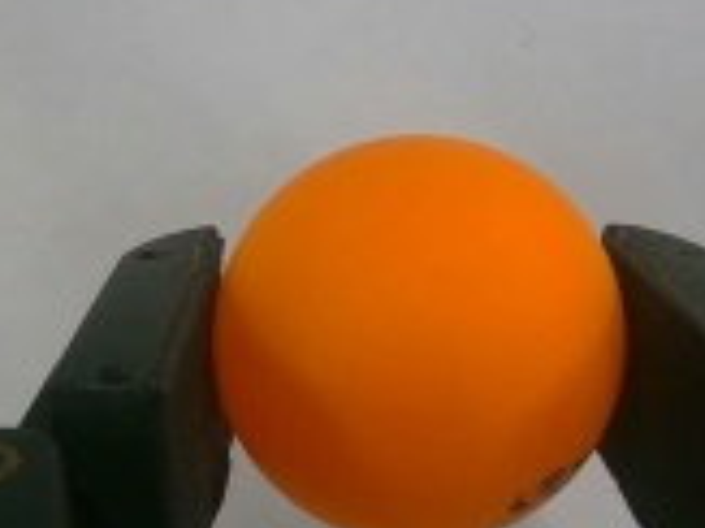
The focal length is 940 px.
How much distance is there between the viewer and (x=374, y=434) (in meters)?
0.09

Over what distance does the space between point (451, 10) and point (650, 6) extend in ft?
0.13

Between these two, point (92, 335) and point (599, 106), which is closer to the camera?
point (92, 335)

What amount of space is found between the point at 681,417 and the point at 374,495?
0.03 m

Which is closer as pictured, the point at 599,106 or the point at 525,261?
the point at 525,261

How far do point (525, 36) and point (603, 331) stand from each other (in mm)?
110

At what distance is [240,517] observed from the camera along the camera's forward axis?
179 millimetres

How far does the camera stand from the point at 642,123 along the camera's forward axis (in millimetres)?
184

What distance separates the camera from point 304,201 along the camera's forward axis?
96 millimetres

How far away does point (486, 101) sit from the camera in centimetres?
18.8

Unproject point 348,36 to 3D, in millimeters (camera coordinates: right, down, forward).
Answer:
(-1, -46, 194)

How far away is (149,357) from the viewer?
0.08 m

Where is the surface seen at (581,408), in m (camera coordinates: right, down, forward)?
(0.022, 0.014, 0.091)

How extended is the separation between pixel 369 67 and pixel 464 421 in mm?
119

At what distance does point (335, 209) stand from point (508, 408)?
2.6cm

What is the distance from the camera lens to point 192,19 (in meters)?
0.20

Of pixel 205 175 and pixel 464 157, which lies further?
pixel 205 175

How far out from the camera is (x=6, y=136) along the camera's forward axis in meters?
0.20

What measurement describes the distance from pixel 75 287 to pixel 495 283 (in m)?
0.12

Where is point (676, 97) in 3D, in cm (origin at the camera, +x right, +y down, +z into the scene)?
(6.3, -3.2, 18.4)

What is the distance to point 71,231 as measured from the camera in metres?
0.19
